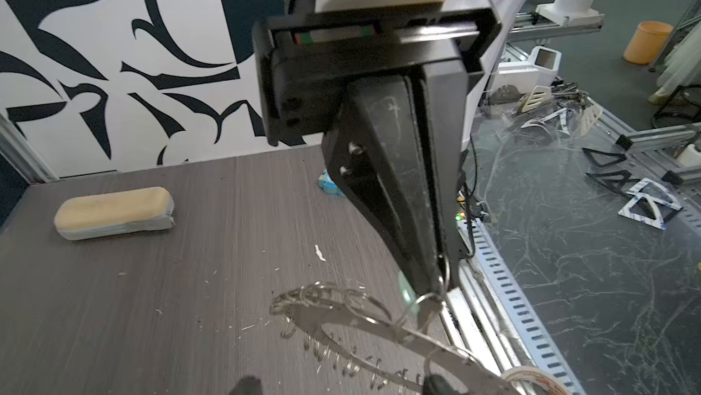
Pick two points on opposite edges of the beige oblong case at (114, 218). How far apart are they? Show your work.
True size ≈ 7.0 cm
Edge pixels: (111, 193), (116, 233)
Size in pixels = sqrt((116 - 111)^2 + (233 - 193)^2) = 40 px
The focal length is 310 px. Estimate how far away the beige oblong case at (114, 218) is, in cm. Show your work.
Distance from the camera = focal length * true size / size in pixels = 310 * 7.0 / 40 = 54.2 cm
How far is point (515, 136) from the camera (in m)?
0.69
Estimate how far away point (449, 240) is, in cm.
11.7
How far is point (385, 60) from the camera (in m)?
0.11
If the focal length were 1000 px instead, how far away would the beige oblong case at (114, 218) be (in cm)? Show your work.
Distance from the camera = focal length * true size / size in pixels = 1000 * 7.0 / 40 = 175.0 cm
